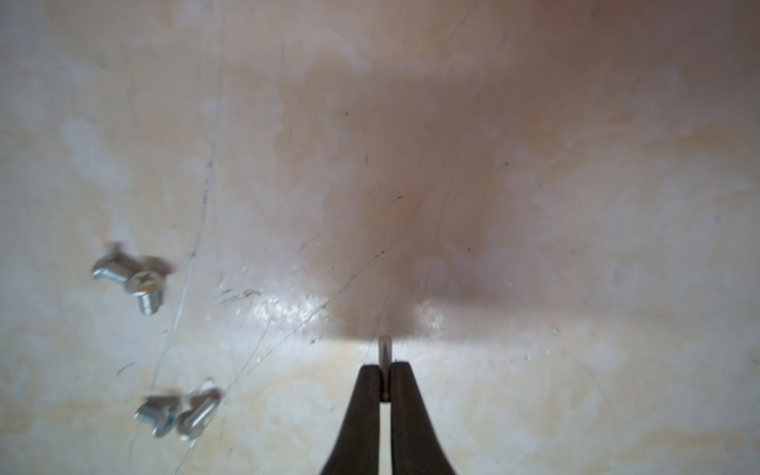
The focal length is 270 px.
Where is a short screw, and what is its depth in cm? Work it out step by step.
Position in the image: (109, 269)
Edge pixels: (98, 259), (122, 283)
Apparent size = √((122 - 98)² + (283 - 259)²) = 34 px
Actual size ≈ 1.3 cm
Distance from the camera = focal length · actual size / apparent size = 270 · 1.3 / 34 = 10.3 cm
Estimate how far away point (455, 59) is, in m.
0.085
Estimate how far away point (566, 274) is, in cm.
10.5
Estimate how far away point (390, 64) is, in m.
0.085
